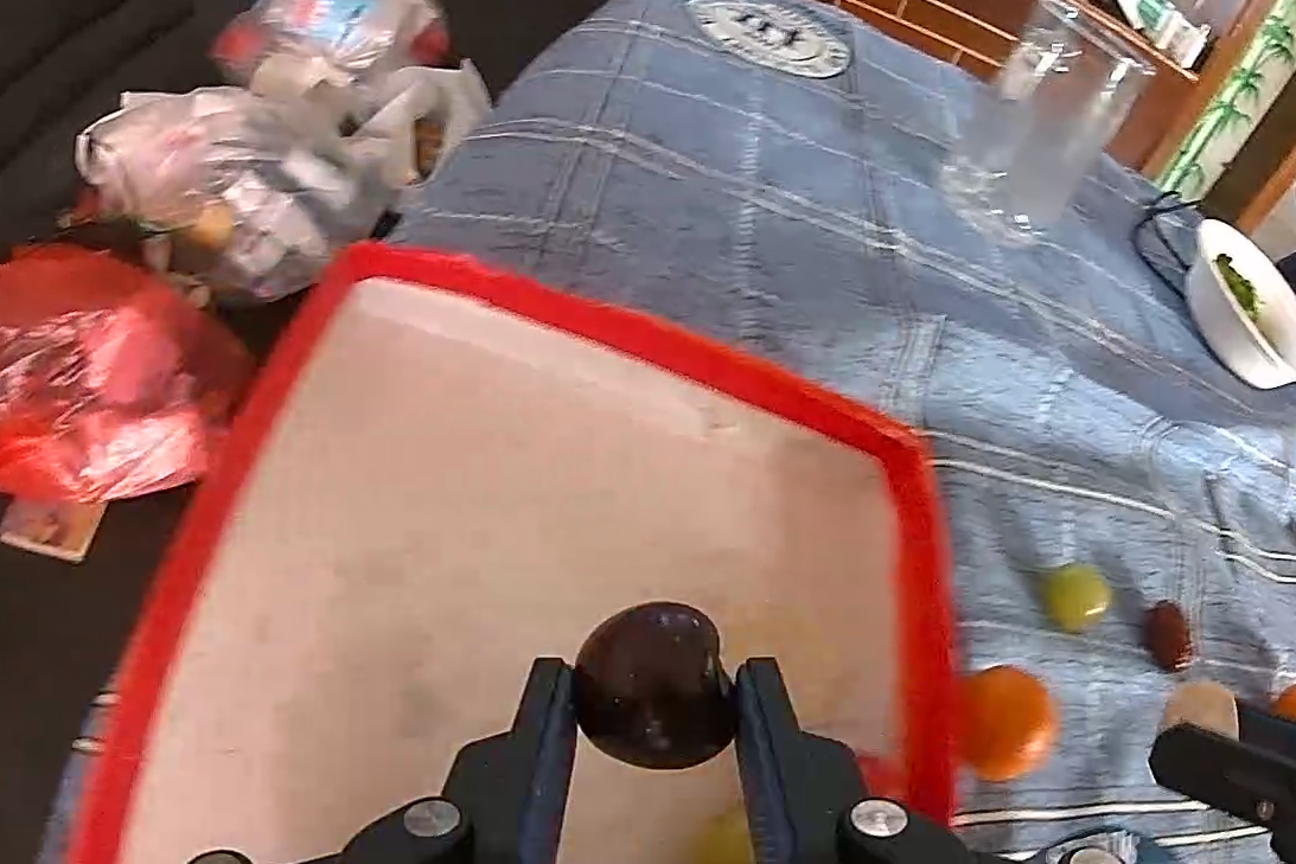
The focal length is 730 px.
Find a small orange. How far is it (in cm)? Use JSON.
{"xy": [1008, 717], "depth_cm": 19.3}
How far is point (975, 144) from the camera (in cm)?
36.3
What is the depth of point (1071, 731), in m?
0.226
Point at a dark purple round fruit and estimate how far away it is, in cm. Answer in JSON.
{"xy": [652, 690], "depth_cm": 10.9}
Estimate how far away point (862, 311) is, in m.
0.283
